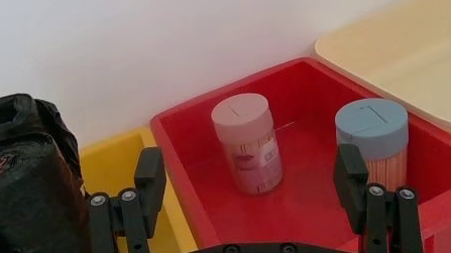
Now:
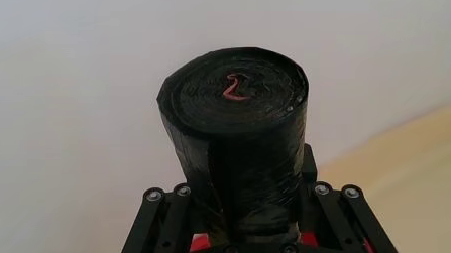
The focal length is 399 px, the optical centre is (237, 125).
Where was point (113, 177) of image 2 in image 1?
[63, 22]
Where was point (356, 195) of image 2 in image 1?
on the gripper
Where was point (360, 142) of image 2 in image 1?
[377, 8]
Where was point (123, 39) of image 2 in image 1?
out of view
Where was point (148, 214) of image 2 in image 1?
on the gripper
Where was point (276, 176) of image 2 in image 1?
on the gripper
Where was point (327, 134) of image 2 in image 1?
out of view
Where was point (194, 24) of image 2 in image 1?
out of view
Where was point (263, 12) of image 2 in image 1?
out of view
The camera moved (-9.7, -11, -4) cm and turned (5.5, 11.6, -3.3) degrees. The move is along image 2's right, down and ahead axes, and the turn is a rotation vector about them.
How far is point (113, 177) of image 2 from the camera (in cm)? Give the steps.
In image 1: (63, 22)
Lens distortion: small
Corrected for the turn = (63, 22) rotated by (-5.5, -11.6, 3.3) degrees = (-32, 39)
Parallax in x = -32 - 113 = -145 px
Pixels from centre = -32 - 237 = -269 px
Depth = (focal length · move right - pixels from centre · move ahead) / parallax = (399 · (-9.7) - (-269) · (-4)) / (-145) = (-3870.3 - 1076) / (-145) = -4946.3 / (-145) = 34.1 cm
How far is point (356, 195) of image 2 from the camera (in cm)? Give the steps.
In image 1: it moves with the camera, so can't triangulate
Estimated depth ≈ 15.4 cm
